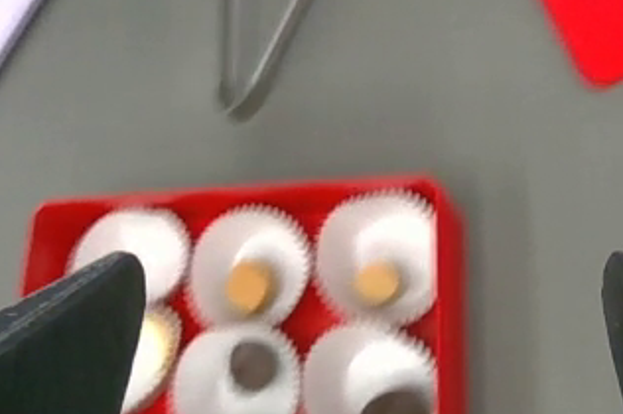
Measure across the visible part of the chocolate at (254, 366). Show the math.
Physical size ≈ 2.8 cm
Edge pixels: (254, 340), (254, 391)
Size in pixels = 391 - 340 = 51 px
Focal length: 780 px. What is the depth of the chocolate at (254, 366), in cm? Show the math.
Distance = focal length × physical size / size in pixels = 780 × 2.8 / 51 = 42.8 cm
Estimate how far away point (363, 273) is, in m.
0.43
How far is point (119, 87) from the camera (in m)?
0.54
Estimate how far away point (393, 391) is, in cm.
41.2
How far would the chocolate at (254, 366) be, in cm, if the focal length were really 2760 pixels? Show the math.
Distance = focal length × physical size / size in pixels = 2760 × 2.8 / 51 = 151.5 cm
